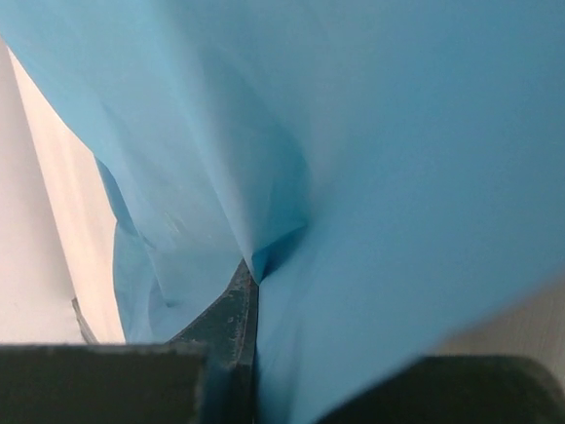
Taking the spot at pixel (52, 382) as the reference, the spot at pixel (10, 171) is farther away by 63.5cm.
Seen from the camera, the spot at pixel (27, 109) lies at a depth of 57.3cm.
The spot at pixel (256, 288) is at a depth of 11.0cm.
